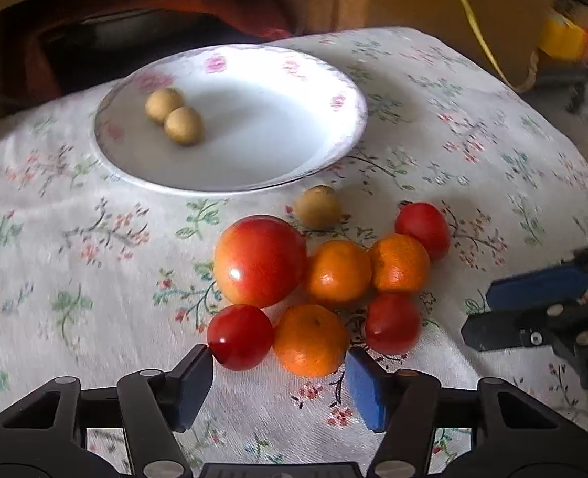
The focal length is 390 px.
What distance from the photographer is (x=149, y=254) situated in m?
0.206

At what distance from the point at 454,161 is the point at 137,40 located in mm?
363

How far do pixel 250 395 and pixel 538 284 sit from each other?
0.480 ft

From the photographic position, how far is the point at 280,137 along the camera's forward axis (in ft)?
0.879

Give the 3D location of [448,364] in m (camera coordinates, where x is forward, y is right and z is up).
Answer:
(0.179, 0.078, -0.062)

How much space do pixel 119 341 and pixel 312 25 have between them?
1.620ft

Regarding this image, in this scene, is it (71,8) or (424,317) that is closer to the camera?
(424,317)

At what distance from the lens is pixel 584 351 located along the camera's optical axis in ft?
0.316

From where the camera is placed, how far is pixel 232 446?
148 millimetres

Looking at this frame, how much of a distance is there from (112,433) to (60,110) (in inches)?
11.30

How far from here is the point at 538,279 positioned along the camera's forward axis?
6.39 inches

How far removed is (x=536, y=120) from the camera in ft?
1.027

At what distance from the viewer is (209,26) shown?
41.5cm

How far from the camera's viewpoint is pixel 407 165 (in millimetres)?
269

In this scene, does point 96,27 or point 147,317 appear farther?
point 96,27

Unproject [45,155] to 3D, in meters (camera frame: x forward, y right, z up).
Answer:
(0.256, -0.192, 0.068)

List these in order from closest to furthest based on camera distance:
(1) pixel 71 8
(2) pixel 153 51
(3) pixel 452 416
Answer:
(3) pixel 452 416, (1) pixel 71 8, (2) pixel 153 51

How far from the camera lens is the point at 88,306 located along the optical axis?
18.1 cm

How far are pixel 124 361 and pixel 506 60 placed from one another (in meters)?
0.695

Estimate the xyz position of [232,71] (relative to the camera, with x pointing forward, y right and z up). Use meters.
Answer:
(0.308, -0.051, 0.142)

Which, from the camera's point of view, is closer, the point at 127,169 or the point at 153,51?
the point at 127,169

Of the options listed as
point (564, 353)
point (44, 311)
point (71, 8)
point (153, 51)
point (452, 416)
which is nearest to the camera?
point (452, 416)

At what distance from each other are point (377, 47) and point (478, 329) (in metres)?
0.335
